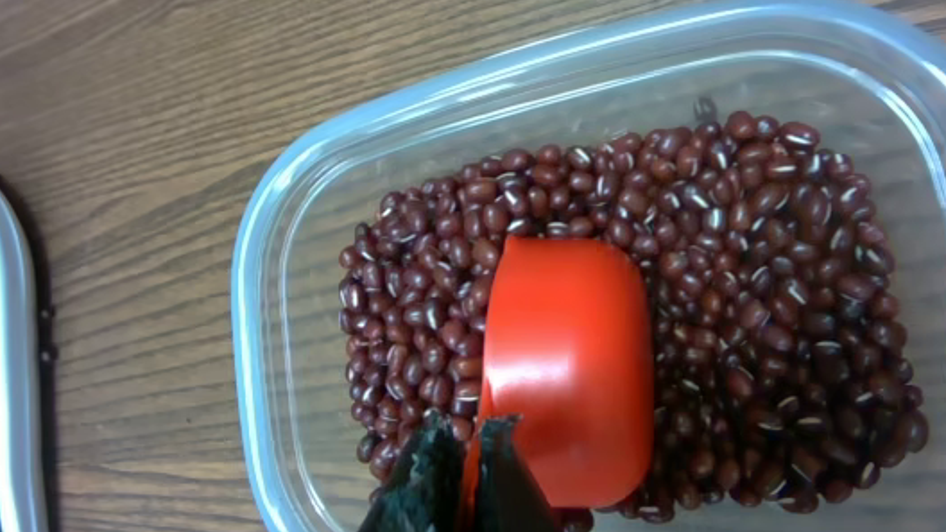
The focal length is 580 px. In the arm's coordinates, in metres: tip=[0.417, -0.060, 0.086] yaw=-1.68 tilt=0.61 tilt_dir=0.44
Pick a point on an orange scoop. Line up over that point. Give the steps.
Orange scoop: at (567, 369)
Going straight down, the gripper lands at: (515, 428)
Offset right in the picture ~ 0.010 m
Offset up in the picture ~ 0.012 m
Picture right, in the arm's axes = (cos(yaw), sin(yaw)) = (cos(-1.68), sin(-1.68)) = (-0.109, -0.994)
Picture up, in the arm's axes = (-sin(yaw), cos(yaw)) = (0.994, -0.109)
Move = offset right * picture right + offset up * picture up = 0.010 * (-0.109, -0.994) + 0.012 * (0.994, -0.109) = (0.011, -0.011) m
Target = tip + move = (0.417, -0.060) + (0.011, -0.011) = (0.428, -0.071) m
Distance to move = sqrt(0.011**2 + (-0.011)**2) = 0.016 m
Lined up to begin with (within 0.02 m)? 0.016 < 0.02, so yes
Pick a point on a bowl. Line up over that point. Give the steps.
Bowl: at (814, 60)
Going straight down, the gripper lands at: (515, 428)
Offset right in the picture ~ 0.056 m
Offset up in the picture ~ 0.070 m
Picture right, in the arm's axes = (cos(yaw), sin(yaw)) = (cos(-1.68), sin(-1.68)) = (-0.109, -0.994)
Picture up, in the arm's axes = (-sin(yaw), cos(yaw)) = (0.994, -0.109)
Move = offset right * picture right + offset up * picture up = 0.056 * (-0.109, -0.994) + 0.070 * (0.994, -0.109) = (0.063, -0.063) m
Target = tip + move = (0.417, -0.060) + (0.063, -0.063) = (0.480, -0.123) m
Distance to move = sqrt(0.063**2 + (-0.063)**2) = 0.089 m
Lined up to begin with (within 0.02 m)? 0.089 >= 0.02, so no
